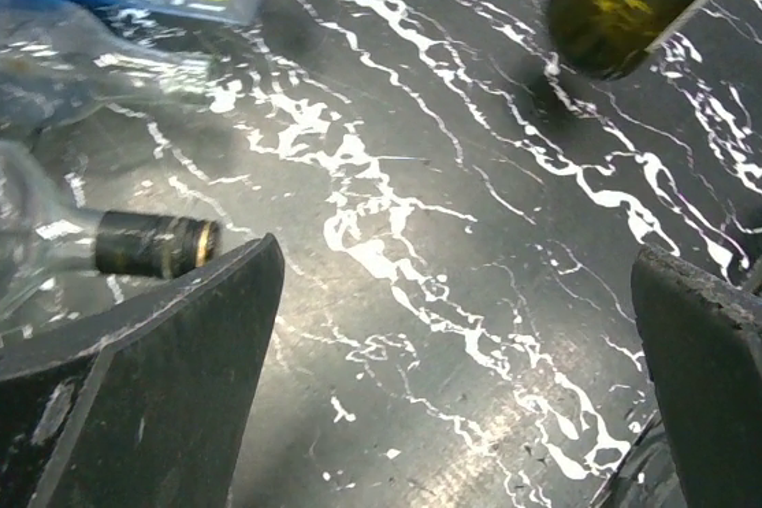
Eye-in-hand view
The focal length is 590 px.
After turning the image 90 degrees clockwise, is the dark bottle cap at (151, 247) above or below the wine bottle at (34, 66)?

Below

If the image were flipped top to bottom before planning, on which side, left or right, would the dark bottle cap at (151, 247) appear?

Left

